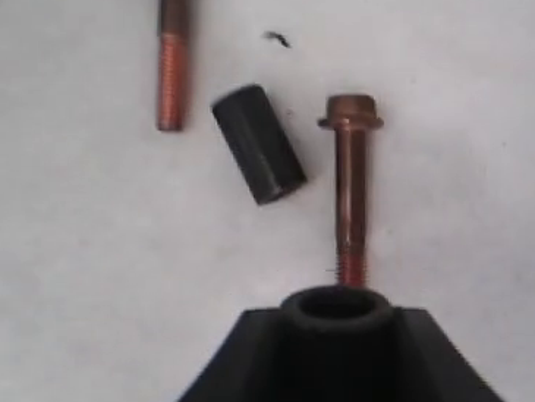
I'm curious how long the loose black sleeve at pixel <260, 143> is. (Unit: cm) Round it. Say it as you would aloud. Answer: three centimetres
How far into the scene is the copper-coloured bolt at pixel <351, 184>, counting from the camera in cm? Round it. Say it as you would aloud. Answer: twenty-one centimetres
